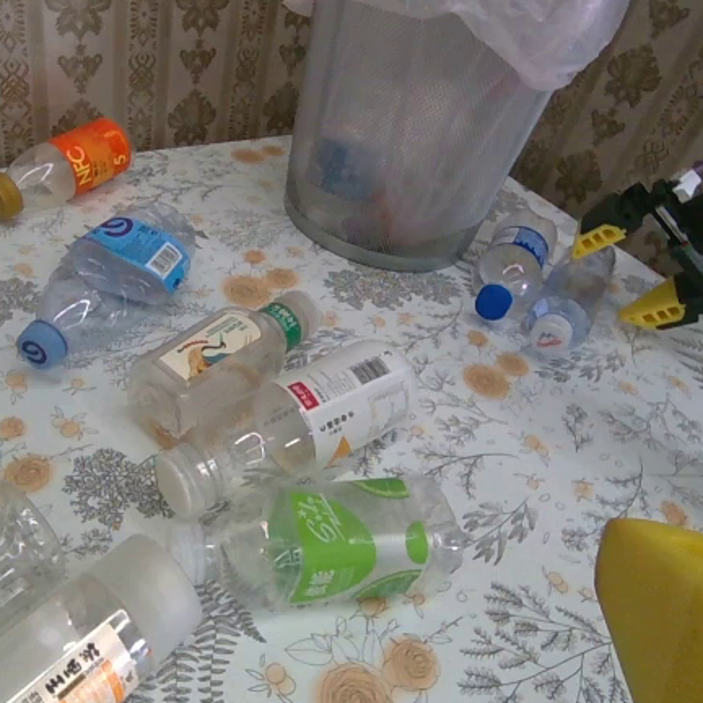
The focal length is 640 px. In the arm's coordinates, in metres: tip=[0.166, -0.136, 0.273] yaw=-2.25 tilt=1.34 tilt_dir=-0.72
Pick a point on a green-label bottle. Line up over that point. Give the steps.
Green-label bottle: pixel (345, 539)
Going straight down, the gripper lands: below the image
Offset right in the image ≈ 0.076 m
Offset up in the image ≈ 0.136 m
Image right, in the arm's axes = (cos(yaw), sin(yaw)) = (cos(-2.25), sin(-2.25)) = (-0.628, -0.778)
Image up, in the arm's axes = (-sin(yaw), cos(yaw)) = (0.778, -0.628)
Move = offset right × image right + offset up × image up = 0.076 × (-0.628, -0.778) + 0.136 × (0.778, -0.628) = (0.058, -0.145) m
New position = tip + move = (0.166, -0.136) + (0.058, -0.145) = (0.224, -0.281) m
Distance to move = √(0.058² + (-0.145)²) = 0.156 m
Lined up to begin with (within 0.02 m)? 0.156 ≥ 0.02, so no
